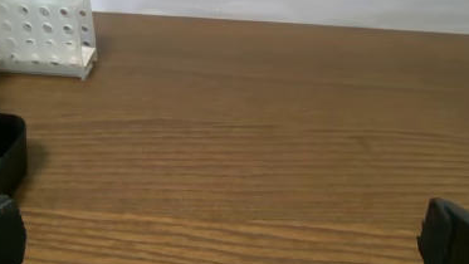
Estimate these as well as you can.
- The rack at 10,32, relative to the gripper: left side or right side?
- Left.
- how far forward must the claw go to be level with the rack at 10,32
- 0.346 meters.
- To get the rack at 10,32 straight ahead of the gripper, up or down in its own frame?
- Down.
